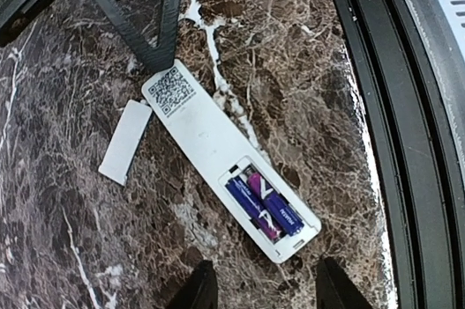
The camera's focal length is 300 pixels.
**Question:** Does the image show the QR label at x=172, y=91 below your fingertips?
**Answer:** No.

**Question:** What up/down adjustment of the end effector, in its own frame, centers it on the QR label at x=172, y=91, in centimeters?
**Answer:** In the gripper frame, the vertical correction needed to align with the QR label at x=172, y=91 is 2.1 cm up.

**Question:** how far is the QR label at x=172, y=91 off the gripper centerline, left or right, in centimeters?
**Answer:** Roughly 6.1 cm to the left for the QR label at x=172, y=91.

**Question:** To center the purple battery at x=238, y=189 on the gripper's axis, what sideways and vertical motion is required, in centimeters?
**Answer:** The alignment correction needed for the purple battery at x=238, y=189 in the gripper frame is 1.5 cm to the left and 2.4 cm down.

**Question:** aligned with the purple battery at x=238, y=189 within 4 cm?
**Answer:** Yes

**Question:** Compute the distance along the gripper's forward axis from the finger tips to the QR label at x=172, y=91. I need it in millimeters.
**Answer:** Approximately 120 mm.

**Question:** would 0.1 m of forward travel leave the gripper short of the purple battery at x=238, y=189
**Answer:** No

